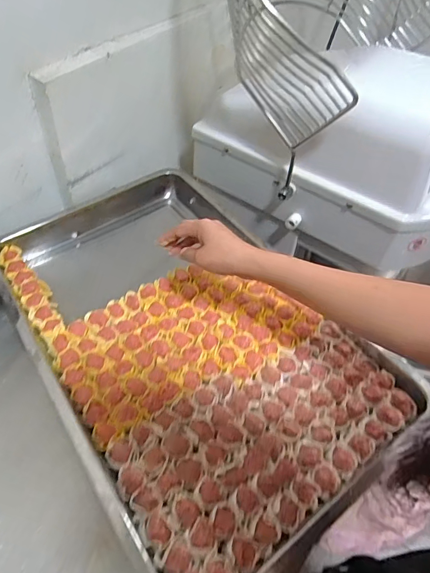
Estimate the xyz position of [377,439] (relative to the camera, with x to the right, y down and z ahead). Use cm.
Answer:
(18.4, 17.3, 51.3)

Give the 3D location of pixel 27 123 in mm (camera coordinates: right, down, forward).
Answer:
(-315, -275, 644)

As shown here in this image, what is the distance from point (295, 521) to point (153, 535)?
145mm

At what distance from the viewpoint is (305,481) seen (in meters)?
0.481

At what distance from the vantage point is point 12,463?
49.5cm

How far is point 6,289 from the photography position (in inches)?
23.94

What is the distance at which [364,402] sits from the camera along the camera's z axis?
541mm

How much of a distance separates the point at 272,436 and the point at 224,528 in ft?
0.357

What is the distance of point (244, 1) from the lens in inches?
22.07

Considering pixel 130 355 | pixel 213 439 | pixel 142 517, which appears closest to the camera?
pixel 142 517

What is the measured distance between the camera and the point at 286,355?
0.574 metres

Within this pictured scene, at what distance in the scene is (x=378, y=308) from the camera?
428 mm

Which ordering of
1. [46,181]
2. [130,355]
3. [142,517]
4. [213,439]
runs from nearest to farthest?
1. [142,517]
2. [213,439]
3. [130,355]
4. [46,181]

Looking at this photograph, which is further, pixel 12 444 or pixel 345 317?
pixel 12 444

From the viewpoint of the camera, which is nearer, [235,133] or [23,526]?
[23,526]

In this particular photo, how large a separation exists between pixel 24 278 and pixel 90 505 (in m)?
0.329

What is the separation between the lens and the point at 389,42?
86.0 centimetres

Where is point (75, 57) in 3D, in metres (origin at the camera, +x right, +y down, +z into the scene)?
(-0.228, -0.375, 0.624)

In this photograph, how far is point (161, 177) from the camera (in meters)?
0.768

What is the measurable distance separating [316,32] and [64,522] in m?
0.969

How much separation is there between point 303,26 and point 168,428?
826 millimetres

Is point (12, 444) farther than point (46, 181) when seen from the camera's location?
No

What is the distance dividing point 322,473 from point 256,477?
7.3 centimetres
